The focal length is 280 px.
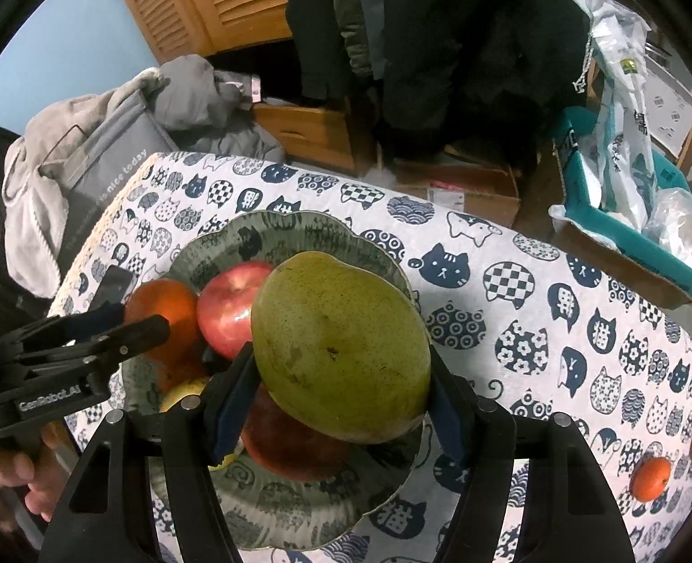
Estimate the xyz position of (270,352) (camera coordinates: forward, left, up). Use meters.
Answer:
(0.089, 0.025, -0.024)

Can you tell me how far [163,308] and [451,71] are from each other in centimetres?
44.1

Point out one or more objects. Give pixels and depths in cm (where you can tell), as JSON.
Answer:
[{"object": "green pear", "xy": [341, 347], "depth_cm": 8.0}, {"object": "grey bag", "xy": [101, 175]}, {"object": "plate", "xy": [278, 231], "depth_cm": 24.9}, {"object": "teal box", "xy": [622, 238]}]

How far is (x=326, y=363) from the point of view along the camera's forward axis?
80 millimetres

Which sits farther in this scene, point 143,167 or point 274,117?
point 274,117

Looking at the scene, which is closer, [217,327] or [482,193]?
[217,327]

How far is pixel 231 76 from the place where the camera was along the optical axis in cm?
61.5

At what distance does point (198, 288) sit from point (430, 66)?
39.3 centimetres

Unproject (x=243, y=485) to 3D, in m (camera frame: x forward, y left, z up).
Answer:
(0.167, 0.080, -0.162)

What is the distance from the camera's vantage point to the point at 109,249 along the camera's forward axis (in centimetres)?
30.3

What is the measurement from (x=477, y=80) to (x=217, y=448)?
1.716ft

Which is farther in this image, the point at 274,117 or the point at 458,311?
the point at 274,117

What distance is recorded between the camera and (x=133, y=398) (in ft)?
0.557

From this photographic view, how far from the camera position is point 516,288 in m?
0.176

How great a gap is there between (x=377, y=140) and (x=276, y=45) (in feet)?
1.325

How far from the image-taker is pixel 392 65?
295mm

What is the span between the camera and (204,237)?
0.232 meters

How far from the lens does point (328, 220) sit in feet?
0.754
